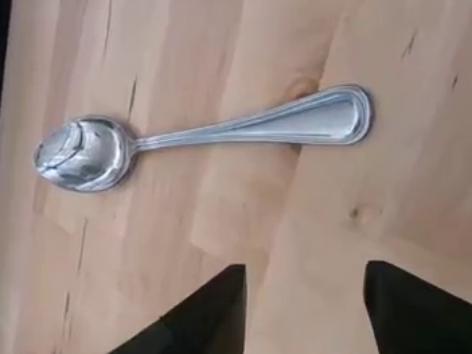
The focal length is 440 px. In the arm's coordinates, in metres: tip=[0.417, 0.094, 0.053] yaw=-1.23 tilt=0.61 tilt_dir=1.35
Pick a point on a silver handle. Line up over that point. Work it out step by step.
Silver handle: pixel (326, 117)
Where the gripper would land: (375, 254)
Error right in the image ≈ -0.017 m
Error up in the image ≈ 0.050 m
Image right, in the arm's axes = (cos(yaw), sin(yaw)) = (cos(-1.23), sin(-1.23)) = (0.334, -0.942)
Image up, in the arm's axes = (-sin(yaw), cos(yaw)) = (0.942, 0.334)
Move = error right × image right + error up × image up = -0.017 × (0.334, -0.942) + 0.050 × (0.942, 0.334) = (0.041, 0.033) m
Target = tip + move = (0.417, 0.094) + (0.041, 0.033) = (0.458, 0.127) m
Length of the move = √(0.041² + 0.033²) = 0.053 m
Already lined up (within 0.02 m)? 0.053 ≥ 0.02, so no
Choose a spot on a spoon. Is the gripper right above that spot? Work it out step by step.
Spoon: pixel (86, 154)
Where the gripper would land: (375, 254)
Error right in the image ≈ -0.137 m
Error up in the image ≈ 0.040 m
Image right, in the arm's axes = (cos(yaw), sin(yaw)) = (cos(-1.23), sin(-1.23)) = (0.334, -0.942)
Image up, in the arm's axes = (-sin(yaw), cos(yaw)) = (0.942, 0.334)
Move = error right × image right + error up × image up = -0.137 × (0.334, -0.942) + 0.040 × (0.942, 0.334) = (-0.008, 0.142) m
Target = tip + move = (0.417, 0.094) + (-0.008, 0.142) = (0.409, 0.236) m
Length of the move = √((-0.008)² + 0.142²) = 0.142 m
Lined up (within 0.02 m)? 0.142 ≥ 0.02, so no
